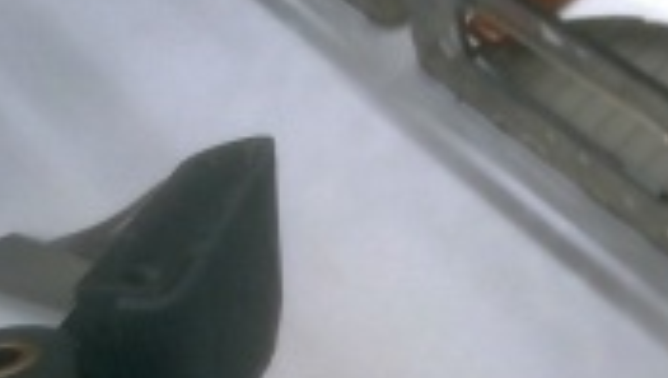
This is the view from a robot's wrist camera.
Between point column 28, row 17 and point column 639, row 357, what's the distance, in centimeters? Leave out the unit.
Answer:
28
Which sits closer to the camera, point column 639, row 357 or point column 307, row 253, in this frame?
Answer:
point column 639, row 357
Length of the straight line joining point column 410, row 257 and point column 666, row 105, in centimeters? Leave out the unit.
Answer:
10
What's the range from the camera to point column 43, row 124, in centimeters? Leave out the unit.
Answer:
33
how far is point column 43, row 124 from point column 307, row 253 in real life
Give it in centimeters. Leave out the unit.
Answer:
12
